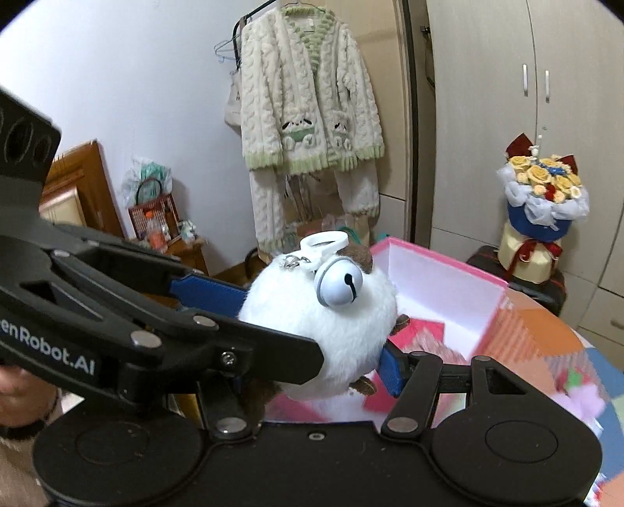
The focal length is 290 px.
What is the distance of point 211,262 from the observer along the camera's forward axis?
1.625 m

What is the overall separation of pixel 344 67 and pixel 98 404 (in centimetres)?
118.1

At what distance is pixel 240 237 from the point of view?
1698 mm

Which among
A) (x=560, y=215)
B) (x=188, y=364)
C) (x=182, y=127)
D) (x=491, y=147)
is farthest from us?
(x=182, y=127)

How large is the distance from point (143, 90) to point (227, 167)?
645mm

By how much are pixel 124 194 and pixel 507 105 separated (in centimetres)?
157.6

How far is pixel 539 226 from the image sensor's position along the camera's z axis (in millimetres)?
561

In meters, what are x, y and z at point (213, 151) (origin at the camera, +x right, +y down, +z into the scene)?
(-0.541, -0.651, 1.360)

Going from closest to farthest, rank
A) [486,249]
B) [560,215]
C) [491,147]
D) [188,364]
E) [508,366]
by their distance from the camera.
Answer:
1. [188,364]
2. [508,366]
3. [560,215]
4. [491,147]
5. [486,249]

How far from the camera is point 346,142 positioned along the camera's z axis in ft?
3.431

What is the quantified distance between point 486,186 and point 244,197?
1.260 m

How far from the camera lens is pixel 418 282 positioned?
45.5cm

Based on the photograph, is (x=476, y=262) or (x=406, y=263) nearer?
(x=406, y=263)

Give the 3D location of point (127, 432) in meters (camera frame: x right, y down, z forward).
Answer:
(-0.040, 0.034, 0.046)

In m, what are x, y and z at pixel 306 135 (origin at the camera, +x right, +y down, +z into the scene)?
(-0.034, -0.482, 0.920)

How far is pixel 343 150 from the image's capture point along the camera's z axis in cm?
104.3

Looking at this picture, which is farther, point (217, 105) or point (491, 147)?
point (217, 105)

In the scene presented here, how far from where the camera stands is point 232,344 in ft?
0.289

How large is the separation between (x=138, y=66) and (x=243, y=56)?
0.650 metres

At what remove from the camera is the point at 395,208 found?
1.284 m

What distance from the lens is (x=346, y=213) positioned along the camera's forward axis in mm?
1326

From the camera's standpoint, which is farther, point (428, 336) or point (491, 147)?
point (491, 147)

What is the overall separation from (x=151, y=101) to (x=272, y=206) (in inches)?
33.23
